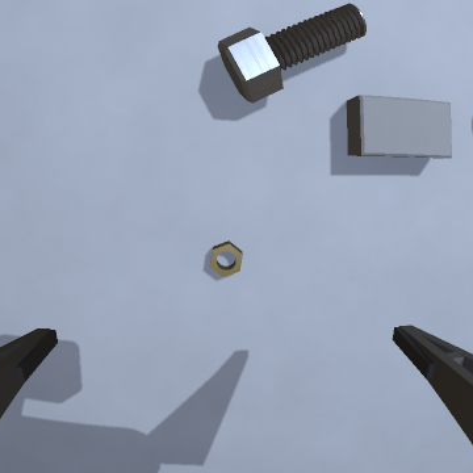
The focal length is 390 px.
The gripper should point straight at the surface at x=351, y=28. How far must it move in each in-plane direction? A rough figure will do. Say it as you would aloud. right: sixty-three millimetres and up: one hundred twenty-one millimetres
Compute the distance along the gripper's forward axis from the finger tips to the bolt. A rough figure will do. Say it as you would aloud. seventy-nine millimetres
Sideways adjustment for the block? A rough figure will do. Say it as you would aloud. right: eighty-seven millimetres
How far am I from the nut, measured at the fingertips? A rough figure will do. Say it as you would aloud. ninety-five millimetres
